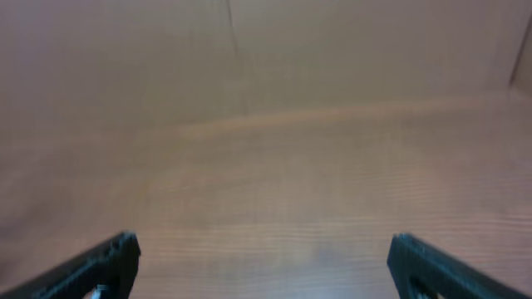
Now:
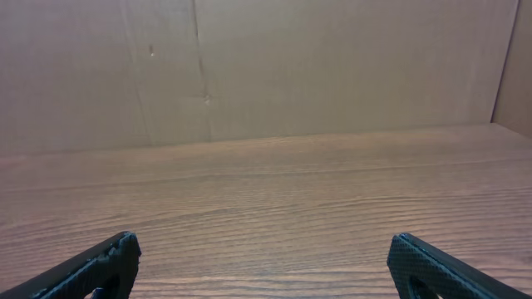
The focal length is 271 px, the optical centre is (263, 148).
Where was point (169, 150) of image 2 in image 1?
[213, 125]
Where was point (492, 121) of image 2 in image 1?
[511, 84]
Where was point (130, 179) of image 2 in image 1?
[186, 152]
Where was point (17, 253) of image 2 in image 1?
[124, 211]
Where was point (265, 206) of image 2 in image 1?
[297, 173]
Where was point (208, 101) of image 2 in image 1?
[243, 81]
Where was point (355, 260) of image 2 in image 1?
[366, 215]
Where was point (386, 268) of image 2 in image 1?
[388, 220]
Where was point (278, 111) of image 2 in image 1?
[304, 87]
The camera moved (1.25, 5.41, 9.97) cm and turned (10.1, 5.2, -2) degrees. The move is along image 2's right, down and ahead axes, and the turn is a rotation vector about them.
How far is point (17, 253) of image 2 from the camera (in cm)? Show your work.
Same point in image 1: (124, 211)
Lens distortion: small
Corrected for the turn = (124, 211) rotated by (-10.1, -5.2, 2) degrees = (78, 263)
Disparity in x = 78 − 17 = 61 px
Pixels from centre = 78 − 263 = -185 px
Depth = (focal length × move right − pixels from centre × move ahead) / disparity = (271 × 1.25 − (-185) × 9.97) / 61 = (338.75 − (-1844.45)) / 61 = 2183.2 / 61 = 35.8 cm
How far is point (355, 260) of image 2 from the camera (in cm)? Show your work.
Same point in image 1: (366, 215)
Lens distortion: small
Corrected for the turn = (366, 215) rotated by (-10.1, -5.2, 2) degrees = (341, 269)
Disparity in x = 341 − 355 = -14 px
Pixels from centre = 341 − 263 = 78 px
Depth = (focal length × move right − pixels from centre × move ahead) / disparity = (271 × 1.25 − 78 × 9.97) / (-14) = (338.75 − 777.66) / (-14) = -438.91 / (-14) = 31.4 cm
